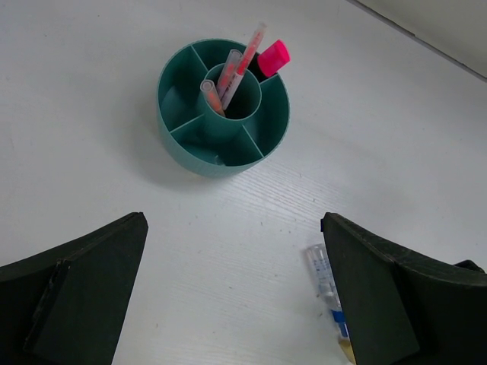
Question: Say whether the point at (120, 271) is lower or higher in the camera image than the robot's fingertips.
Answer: lower

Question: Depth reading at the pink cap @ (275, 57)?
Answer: 32 cm

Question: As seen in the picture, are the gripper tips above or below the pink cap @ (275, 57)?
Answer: below

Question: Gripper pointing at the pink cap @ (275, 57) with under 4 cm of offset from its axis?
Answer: no

